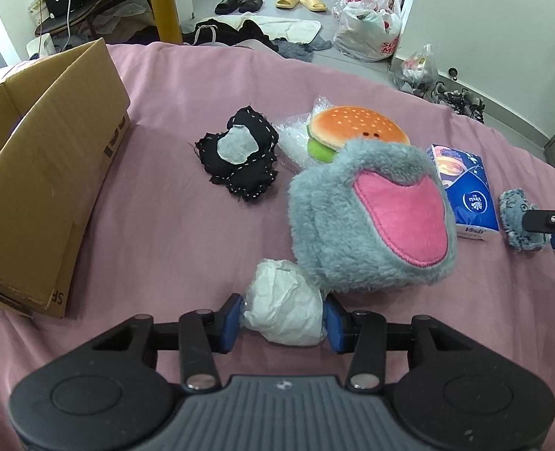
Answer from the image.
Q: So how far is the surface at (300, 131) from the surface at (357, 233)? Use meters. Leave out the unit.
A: 0.110
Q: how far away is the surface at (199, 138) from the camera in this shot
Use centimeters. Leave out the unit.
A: 21.2
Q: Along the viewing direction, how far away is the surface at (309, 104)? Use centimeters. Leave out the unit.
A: 22.5
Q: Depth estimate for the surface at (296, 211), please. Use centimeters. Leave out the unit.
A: 12.5
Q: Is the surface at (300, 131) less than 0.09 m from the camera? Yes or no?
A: No
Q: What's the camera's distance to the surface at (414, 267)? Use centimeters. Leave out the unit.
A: 10.0
